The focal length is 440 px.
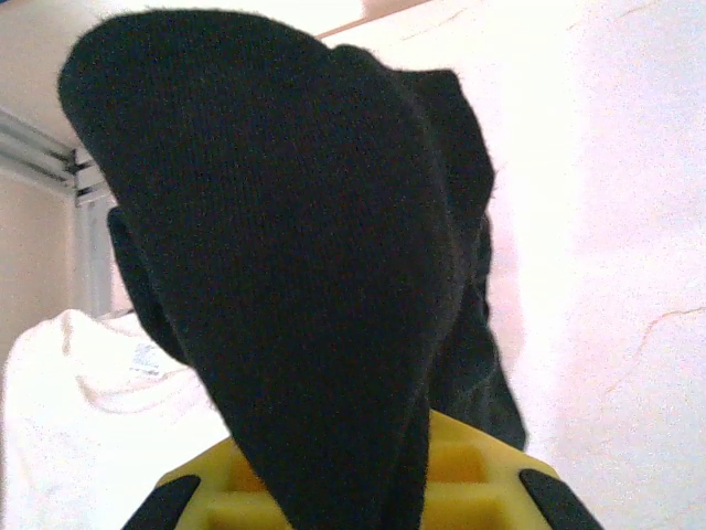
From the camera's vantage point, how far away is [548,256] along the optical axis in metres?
0.294

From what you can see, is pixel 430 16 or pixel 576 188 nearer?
pixel 576 188

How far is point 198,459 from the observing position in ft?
0.223

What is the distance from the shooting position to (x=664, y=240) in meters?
0.278

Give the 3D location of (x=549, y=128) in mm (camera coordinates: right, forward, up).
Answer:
(143, 313, 99)

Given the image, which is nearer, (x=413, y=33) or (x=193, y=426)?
(x=193, y=426)

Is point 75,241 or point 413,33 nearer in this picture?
point 413,33

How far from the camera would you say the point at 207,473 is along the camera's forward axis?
64 millimetres

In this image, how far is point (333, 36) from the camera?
381 mm

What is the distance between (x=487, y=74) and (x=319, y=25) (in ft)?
0.499

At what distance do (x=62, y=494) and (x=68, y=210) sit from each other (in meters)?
0.287

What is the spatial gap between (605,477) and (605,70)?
0.907 feet

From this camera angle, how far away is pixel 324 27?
1.241 feet

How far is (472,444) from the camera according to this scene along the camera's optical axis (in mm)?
71

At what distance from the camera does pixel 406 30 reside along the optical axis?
1.190ft

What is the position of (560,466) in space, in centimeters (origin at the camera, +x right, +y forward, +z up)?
(12.8, 26.5, -12.4)

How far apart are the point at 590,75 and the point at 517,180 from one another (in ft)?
0.313
